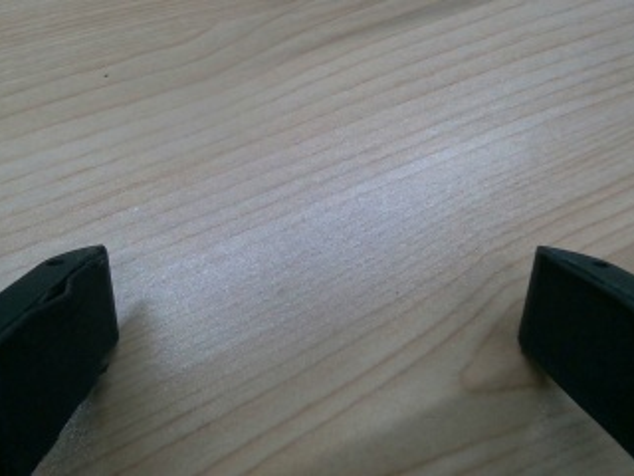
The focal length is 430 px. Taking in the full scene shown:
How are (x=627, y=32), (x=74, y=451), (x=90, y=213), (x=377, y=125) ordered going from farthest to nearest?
1. (x=627, y=32)
2. (x=377, y=125)
3. (x=90, y=213)
4. (x=74, y=451)

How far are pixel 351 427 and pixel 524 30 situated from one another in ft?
0.461

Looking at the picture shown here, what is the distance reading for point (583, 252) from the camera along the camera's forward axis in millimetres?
115

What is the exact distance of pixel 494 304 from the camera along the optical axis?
0.349 ft

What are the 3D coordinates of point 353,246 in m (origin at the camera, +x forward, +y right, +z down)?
(0.110, 0.009, 0.002)

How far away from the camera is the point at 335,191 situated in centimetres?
11.7

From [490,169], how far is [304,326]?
0.069m

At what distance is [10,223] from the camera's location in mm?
104

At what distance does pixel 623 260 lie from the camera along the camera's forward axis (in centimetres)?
11.5

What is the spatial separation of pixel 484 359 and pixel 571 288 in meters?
0.029

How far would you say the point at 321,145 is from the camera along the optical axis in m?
0.123

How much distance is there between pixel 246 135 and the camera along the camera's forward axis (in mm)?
122

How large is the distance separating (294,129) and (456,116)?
0.160 ft

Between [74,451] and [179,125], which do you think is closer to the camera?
[74,451]

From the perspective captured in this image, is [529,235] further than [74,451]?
Yes

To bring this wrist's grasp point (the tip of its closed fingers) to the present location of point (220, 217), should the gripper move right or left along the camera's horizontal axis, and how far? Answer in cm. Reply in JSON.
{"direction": "left", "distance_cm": 2.4}

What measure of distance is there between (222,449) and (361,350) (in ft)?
0.119

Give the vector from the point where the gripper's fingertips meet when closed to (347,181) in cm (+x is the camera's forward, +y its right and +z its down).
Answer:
(0.5, 1.0, -2.3)

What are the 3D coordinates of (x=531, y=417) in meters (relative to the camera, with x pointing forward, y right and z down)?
(0.095, 0.045, 0.038)

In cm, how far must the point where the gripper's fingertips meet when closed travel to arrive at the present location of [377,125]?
4.7

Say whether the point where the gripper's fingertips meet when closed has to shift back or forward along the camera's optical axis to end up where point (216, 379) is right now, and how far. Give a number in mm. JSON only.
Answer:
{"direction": "back", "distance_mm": 21}

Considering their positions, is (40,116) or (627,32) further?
(627,32)

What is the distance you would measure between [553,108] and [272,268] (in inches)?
3.94

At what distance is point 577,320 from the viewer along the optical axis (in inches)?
3.11

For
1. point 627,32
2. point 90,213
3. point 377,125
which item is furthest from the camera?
point 627,32

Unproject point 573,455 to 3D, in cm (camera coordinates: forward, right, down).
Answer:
(9.3, 5.2, 4.4)

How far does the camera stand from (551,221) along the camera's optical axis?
0.389ft
